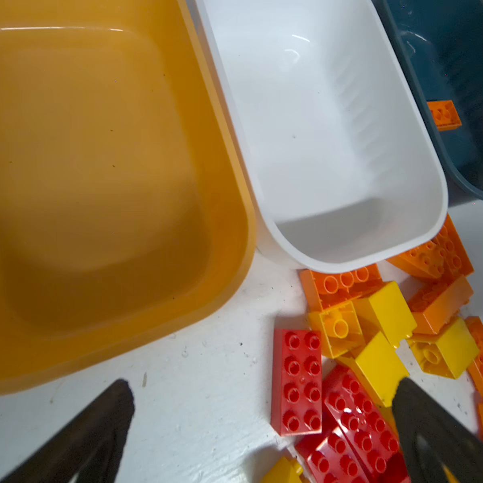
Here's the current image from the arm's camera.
Measured at the fingertips, my distance to the yellow brick at (446,353) is 8 in.
Laterally, the white tray at (347,180) lies away from the gripper tips by 3 in to the right.
In the gripper's forward direction, the gap from the tips to the white tray at (347,180) measures 8 in.
Going by the hand-eye camera, the hand must shift toward the white tray at (347,180) up.
